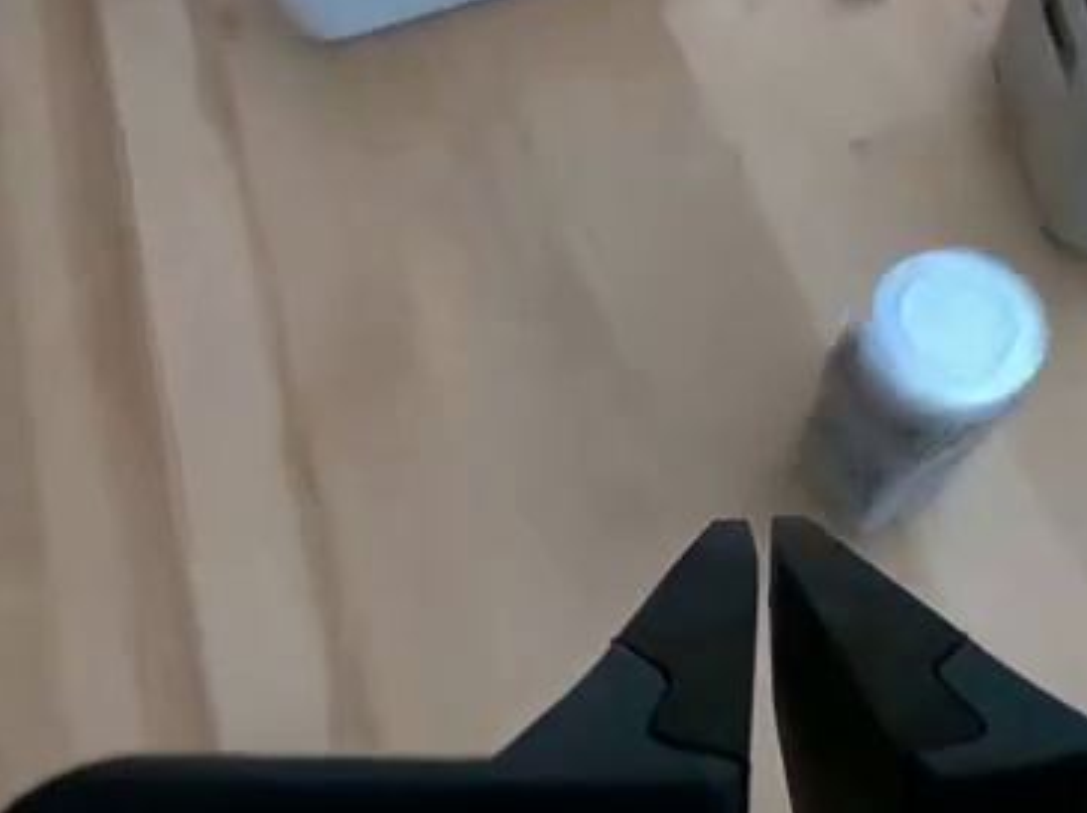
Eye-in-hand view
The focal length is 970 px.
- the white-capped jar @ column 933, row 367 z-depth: 9 in
